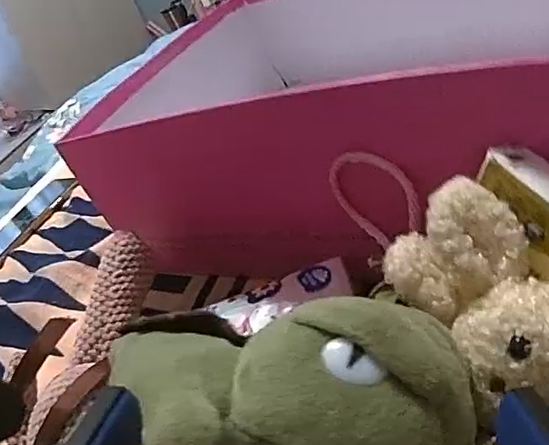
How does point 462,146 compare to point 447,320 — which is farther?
point 462,146

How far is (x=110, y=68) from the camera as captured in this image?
272.9cm

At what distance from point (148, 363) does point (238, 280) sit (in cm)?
14.9

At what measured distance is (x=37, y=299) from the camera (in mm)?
360

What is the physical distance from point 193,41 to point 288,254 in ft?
0.731

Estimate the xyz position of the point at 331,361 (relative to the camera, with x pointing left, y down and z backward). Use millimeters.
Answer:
(-13, 32, -120)

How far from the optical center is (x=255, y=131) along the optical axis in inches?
8.28

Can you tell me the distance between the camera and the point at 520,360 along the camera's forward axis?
0.125 meters

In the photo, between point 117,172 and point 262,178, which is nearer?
point 262,178

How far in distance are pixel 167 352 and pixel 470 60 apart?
0.333 meters

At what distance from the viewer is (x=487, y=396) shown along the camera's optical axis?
0.130m

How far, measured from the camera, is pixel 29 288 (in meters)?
0.382

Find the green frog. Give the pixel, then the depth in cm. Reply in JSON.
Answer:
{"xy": [326, 393], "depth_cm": 11.6}

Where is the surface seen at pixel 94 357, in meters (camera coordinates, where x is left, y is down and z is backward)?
(0.086, 0.062, -0.231)

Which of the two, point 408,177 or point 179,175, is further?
point 179,175

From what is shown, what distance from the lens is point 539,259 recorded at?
0.142 m

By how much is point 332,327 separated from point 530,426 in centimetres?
5.2

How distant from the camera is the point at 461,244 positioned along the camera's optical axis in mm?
144
